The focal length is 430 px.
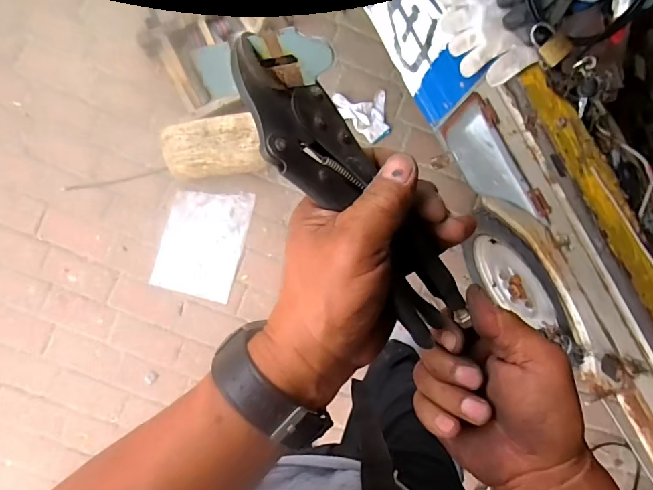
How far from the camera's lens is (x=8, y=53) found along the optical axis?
1159 millimetres

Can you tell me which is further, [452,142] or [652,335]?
[452,142]

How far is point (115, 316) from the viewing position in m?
1.22

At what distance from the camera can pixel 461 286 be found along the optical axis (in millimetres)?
1342

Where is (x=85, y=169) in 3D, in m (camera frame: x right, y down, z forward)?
(-0.661, -0.209, 1.193)

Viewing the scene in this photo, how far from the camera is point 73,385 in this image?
4.009 ft

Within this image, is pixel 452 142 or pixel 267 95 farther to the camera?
pixel 452 142

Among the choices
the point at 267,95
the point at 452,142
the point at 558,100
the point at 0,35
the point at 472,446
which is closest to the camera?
the point at 267,95

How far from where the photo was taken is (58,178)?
1194mm

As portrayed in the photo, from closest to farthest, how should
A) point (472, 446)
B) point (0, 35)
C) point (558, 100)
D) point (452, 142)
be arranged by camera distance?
1. point (472, 446)
2. point (558, 100)
3. point (452, 142)
4. point (0, 35)

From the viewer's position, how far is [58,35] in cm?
114.8

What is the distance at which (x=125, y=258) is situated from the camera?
120.8 centimetres

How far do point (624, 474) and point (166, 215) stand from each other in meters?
1.51

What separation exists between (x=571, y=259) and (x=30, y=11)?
4.600 feet

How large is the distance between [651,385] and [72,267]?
133.6 cm

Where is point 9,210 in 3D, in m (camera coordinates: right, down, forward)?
(-0.864, -0.094, 1.192)

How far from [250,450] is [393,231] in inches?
5.32

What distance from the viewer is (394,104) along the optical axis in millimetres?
1266

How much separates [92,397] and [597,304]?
126.3cm

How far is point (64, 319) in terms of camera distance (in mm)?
1209

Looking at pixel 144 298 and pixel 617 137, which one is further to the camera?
pixel 144 298

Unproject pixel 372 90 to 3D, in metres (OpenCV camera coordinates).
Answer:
(0.133, -0.440, 1.226)

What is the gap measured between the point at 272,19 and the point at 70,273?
0.90 meters
